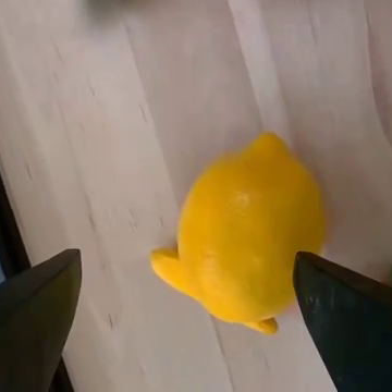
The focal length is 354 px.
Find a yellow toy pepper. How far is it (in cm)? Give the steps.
Location: (249, 245)
Edges: (204, 308), (295, 157)
Size in the image = sqrt((295 - 204)^2 + (308 - 157)^2) = 176 px
Real size: about 6.5 cm
Depth = focal length * real size / size in the image = 354 * 6.5 / 176 = 13.1 cm
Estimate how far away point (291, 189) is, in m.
0.121
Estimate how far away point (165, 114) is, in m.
0.169
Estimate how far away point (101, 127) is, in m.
0.183
